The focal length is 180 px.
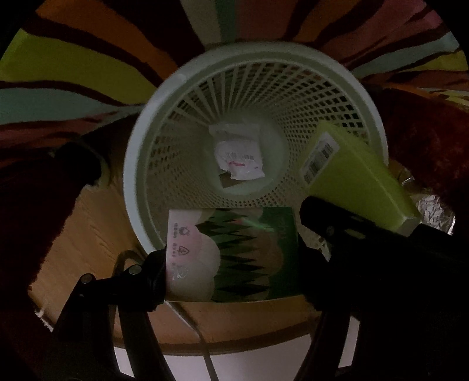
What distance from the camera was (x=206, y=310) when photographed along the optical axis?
0.52 meters

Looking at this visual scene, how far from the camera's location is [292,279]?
75mm

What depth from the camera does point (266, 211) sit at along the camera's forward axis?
9.2 centimetres

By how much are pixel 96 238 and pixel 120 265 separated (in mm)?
151

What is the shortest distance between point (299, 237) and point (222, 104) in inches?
6.92

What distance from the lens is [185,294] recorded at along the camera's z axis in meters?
0.07

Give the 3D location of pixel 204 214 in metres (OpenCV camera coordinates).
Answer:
(-0.015, 0.012, 0.090)

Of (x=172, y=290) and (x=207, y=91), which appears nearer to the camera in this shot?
(x=172, y=290)

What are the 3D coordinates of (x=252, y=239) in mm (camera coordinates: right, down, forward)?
(9, 23, 84)

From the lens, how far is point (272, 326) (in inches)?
24.31

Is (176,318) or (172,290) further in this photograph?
(176,318)

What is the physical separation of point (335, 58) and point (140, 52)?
0.15 m

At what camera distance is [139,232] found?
126 mm

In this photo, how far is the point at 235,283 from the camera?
74 mm

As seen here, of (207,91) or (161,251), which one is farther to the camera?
(207,91)

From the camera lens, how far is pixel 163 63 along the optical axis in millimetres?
89

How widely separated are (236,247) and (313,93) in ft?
0.55
